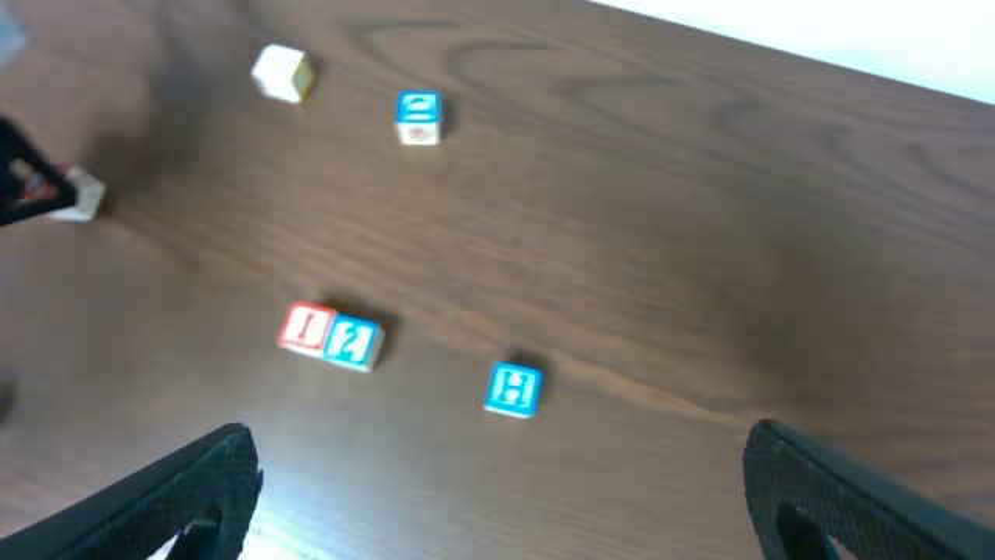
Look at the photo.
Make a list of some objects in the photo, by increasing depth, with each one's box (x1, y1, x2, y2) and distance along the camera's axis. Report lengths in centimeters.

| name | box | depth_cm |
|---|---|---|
| white wooden cube | [323, 314, 382, 373] | 33.5 |
| white wooden cube | [278, 302, 336, 358] | 33.7 |
| white wooden cube | [395, 90, 443, 145] | 38.9 |
| white wooden cube | [252, 45, 314, 103] | 39.8 |

